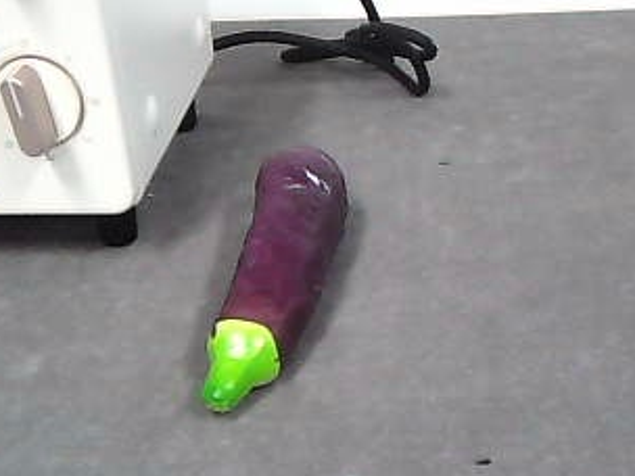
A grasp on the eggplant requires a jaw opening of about 3.5 cm.
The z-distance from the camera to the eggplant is 37.5 cm.
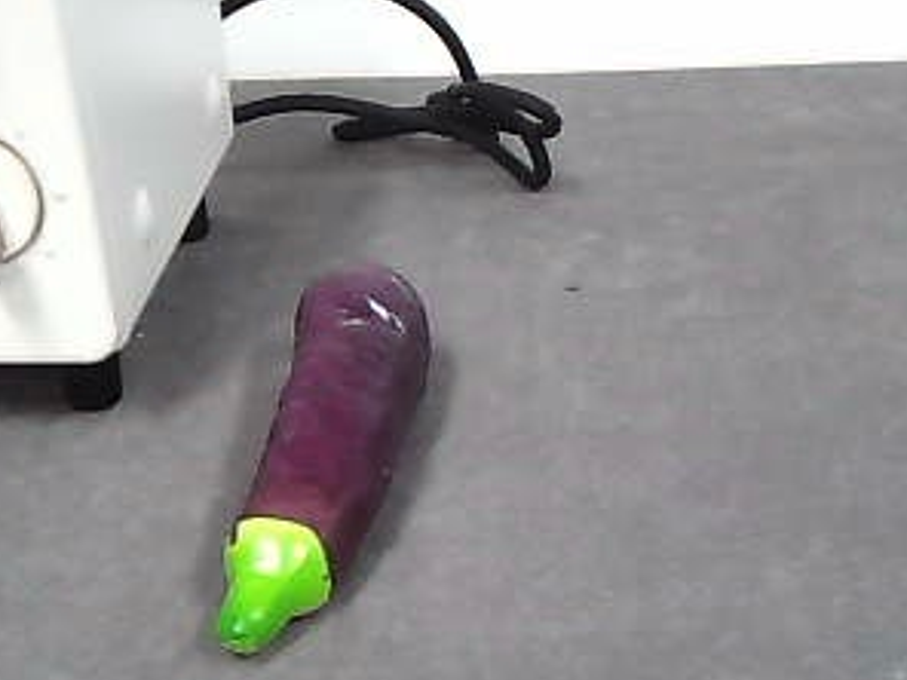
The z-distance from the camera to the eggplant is 38.2 cm.
